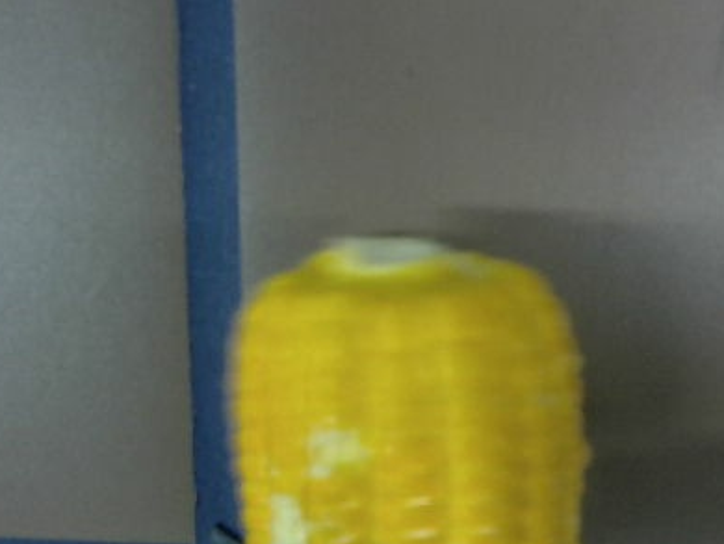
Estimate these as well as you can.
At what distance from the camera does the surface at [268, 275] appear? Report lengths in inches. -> 6.1 in.
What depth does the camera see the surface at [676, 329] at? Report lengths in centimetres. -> 15.3 cm.
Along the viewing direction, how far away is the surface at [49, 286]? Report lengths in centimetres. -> 15.7 cm.
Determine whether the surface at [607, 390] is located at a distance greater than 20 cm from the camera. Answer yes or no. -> No.
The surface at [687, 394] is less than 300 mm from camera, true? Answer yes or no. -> Yes.
